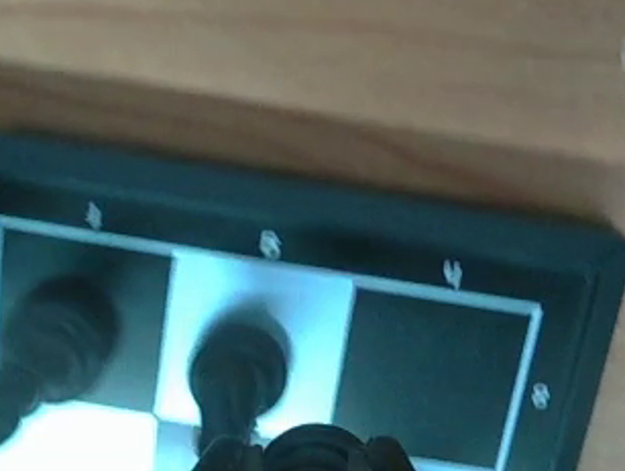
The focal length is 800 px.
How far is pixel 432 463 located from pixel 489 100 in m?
0.067

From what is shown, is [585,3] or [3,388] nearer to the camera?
[3,388]

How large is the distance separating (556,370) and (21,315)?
9.6 centimetres

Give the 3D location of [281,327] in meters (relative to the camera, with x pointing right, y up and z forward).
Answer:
(-0.005, -0.016, 0.142)

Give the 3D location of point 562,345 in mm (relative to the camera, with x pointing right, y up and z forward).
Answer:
(44, -19, 141)

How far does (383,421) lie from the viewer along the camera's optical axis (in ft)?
0.479

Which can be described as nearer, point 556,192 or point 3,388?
point 3,388

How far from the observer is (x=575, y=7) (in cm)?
14.1

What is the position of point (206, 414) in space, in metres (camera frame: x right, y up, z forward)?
(-0.018, -0.030, 0.136)

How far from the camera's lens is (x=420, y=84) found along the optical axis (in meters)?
0.146

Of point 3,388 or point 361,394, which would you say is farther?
point 361,394

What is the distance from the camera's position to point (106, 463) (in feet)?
0.492

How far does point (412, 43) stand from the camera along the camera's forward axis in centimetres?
14.4

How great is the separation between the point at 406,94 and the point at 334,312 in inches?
1.65

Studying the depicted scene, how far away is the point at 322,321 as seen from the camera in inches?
5.56

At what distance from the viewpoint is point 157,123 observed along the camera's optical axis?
0.491 feet

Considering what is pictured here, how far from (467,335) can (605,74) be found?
2.11 inches

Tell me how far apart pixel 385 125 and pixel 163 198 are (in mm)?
43

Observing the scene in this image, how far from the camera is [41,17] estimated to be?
0.477 feet

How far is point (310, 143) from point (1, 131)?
5.9cm

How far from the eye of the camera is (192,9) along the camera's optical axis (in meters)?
0.144
